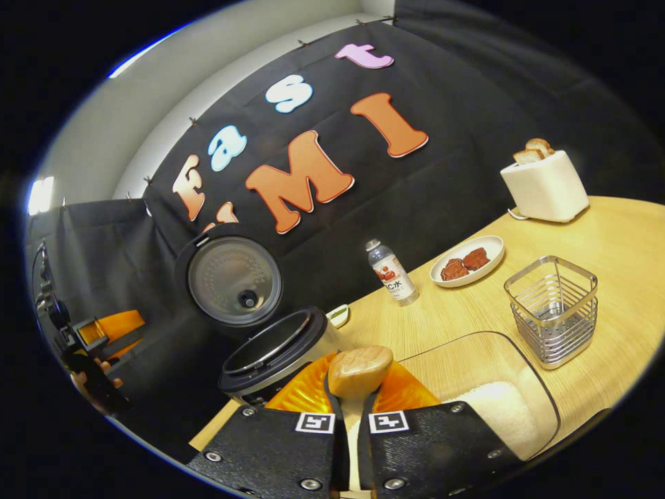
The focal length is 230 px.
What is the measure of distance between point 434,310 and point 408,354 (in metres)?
0.134

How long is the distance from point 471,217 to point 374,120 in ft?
1.674

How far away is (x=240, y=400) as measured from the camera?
20.8 cm

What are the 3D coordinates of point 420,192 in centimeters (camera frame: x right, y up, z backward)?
(28.7, 21.5, -66.9)

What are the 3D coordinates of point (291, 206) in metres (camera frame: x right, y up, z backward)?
(-0.147, 0.173, -0.780)

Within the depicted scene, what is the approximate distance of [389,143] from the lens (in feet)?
2.141

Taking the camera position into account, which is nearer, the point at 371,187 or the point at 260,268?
the point at 260,268

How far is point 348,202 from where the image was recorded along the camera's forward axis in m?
0.735

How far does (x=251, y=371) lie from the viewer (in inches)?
9.08

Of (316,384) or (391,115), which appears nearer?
(316,384)

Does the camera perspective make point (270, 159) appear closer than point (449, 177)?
No

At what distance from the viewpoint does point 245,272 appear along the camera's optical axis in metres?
0.410

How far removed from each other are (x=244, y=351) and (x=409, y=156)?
75.6 cm

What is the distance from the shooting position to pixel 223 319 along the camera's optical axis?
38.6 cm

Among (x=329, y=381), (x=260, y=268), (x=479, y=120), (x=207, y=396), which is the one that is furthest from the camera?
(x=207, y=396)

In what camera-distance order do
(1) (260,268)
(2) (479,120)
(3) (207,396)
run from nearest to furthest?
(1) (260,268) → (2) (479,120) → (3) (207,396)

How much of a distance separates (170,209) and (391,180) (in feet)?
3.772

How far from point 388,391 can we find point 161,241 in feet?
4.531

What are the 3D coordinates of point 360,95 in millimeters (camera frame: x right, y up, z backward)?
(86, 642, -626)

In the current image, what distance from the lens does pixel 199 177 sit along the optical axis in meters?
0.882

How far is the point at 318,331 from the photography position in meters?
0.249

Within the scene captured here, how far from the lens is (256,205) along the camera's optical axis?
0.821 meters

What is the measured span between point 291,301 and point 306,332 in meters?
0.170
